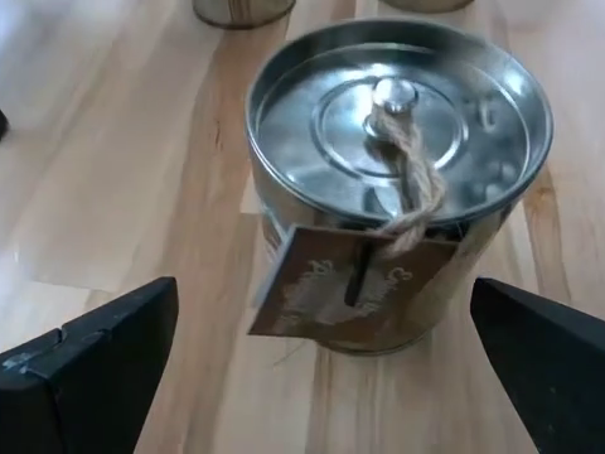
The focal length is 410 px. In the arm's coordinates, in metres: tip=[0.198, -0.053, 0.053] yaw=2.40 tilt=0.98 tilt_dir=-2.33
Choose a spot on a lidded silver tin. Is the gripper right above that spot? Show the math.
Lidded silver tin: pixel (396, 189)
Where the gripper would land: (324, 301)
Offset right in the picture ≈ 0.015 m
Offset up in the picture ≈ 0.012 m
Picture right, in the arm's axes = (cos(yaw), sin(yaw)) = (cos(2.40), sin(2.40)) = (-0.737, 0.675)
Picture up, in the arm's axes = (-sin(yaw), cos(yaw)) = (-0.675, -0.737)
Move = offset right * picture right + offset up * picture up = 0.015 * (-0.737, 0.675) + 0.012 * (-0.675, -0.737) = (-0.019, 0.001) m
Target = tip + move = (0.198, -0.053) + (-0.019, 0.001) = (0.179, -0.052) m
Length of the move = sqrt((-0.019)^2 + 0.001^2) = 0.019 m
Lined up (within 0.02 m)? 0.019 < 0.02, so yes
